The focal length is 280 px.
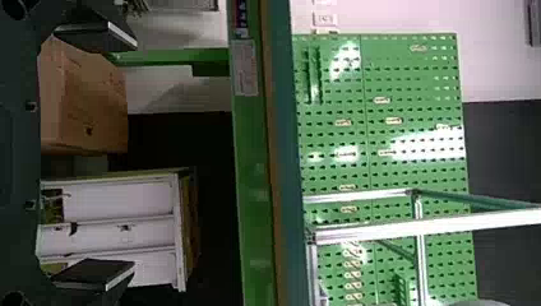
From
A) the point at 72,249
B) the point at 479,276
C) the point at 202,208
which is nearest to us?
the point at 72,249

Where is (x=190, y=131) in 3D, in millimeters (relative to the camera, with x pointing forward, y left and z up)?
(1257, 361, 105)

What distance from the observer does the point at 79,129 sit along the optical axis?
30.07 inches

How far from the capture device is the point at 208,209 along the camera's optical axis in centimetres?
124.8

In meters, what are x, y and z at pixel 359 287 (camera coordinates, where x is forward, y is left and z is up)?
(1.253, -0.409, -0.607)

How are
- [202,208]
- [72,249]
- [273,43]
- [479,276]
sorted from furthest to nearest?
[479,276] → [202,208] → [72,249] → [273,43]

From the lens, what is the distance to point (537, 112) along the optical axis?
1.46 m

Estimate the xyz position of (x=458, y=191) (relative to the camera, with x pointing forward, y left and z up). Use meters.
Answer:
(1.317, -0.911, -0.179)

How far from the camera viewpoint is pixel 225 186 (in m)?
1.26

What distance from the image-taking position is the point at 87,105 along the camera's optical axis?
806mm

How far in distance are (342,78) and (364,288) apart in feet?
3.21

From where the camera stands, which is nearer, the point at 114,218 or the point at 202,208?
the point at 114,218

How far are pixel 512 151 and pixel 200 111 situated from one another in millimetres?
1621

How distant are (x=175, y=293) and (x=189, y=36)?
3.931 feet

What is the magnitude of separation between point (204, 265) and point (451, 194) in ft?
3.32

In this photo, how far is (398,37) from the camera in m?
1.31

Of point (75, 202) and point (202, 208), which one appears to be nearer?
point (75, 202)

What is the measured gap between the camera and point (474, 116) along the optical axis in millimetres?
1415

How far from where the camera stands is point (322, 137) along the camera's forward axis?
1.26 m

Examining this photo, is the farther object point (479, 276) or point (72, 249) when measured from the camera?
point (479, 276)

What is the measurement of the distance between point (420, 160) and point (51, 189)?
1.46 m

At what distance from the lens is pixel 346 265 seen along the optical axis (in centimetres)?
125.1

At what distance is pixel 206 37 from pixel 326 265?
1.22 meters
